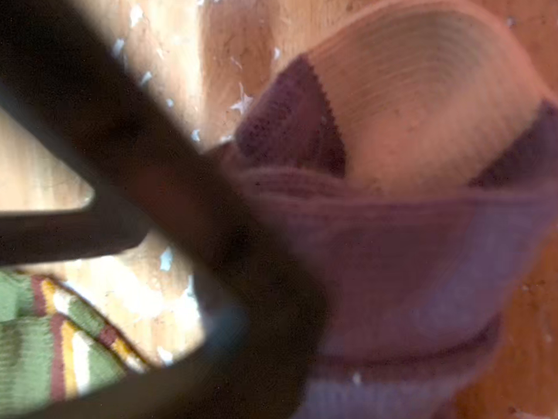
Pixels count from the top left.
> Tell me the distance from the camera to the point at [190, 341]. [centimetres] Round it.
16 centimeters
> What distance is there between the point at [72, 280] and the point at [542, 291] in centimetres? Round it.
18 centimeters
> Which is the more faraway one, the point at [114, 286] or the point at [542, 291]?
the point at [114, 286]
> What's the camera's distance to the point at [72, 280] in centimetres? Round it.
19 centimeters
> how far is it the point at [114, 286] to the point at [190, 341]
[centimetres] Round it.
4 centimeters
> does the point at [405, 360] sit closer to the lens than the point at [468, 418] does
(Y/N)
Y
